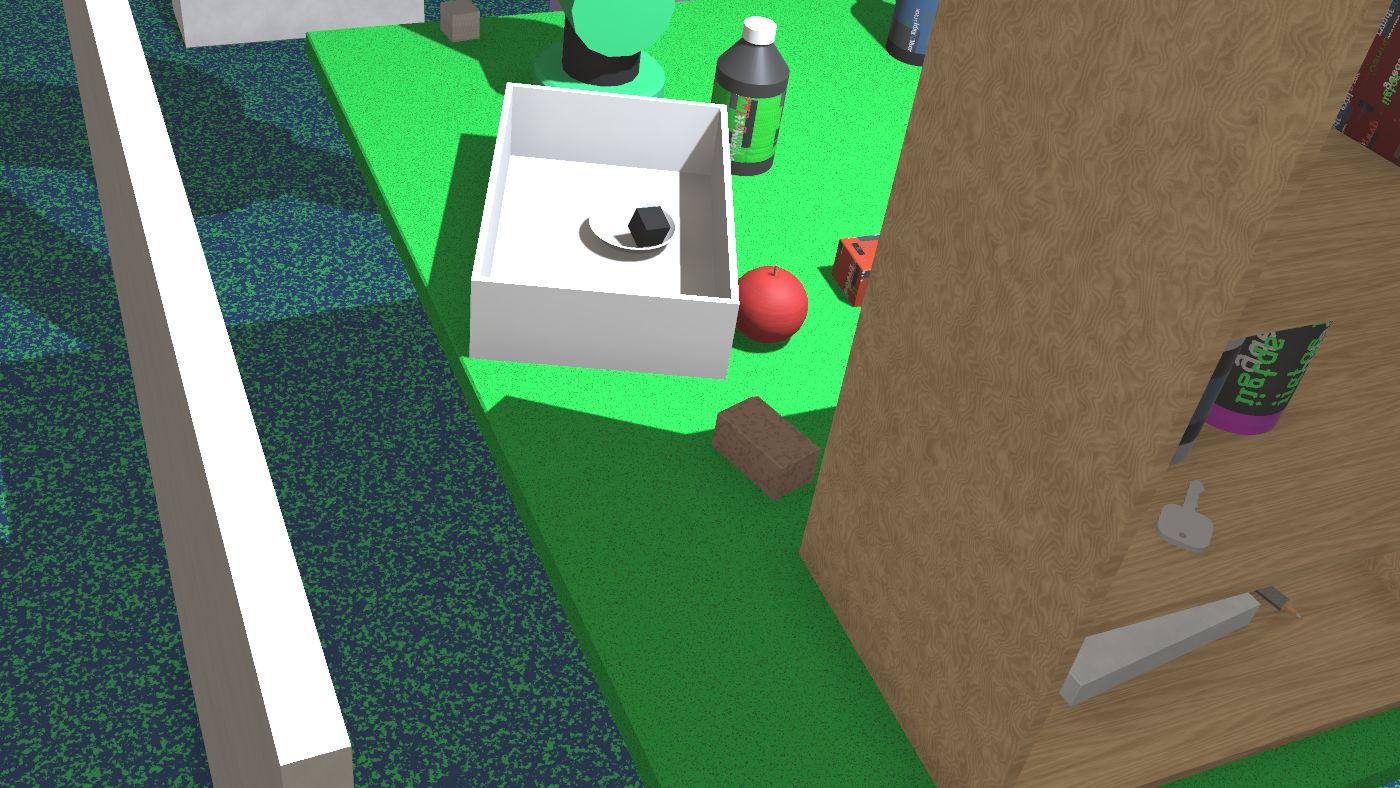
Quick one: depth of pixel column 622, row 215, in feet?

4.0

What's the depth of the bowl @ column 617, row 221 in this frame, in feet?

4.0

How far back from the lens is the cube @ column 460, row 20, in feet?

4.7

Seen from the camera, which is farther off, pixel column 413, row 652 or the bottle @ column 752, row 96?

pixel column 413, row 652

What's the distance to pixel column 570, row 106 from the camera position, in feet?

4.1

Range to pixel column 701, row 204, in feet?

4.2

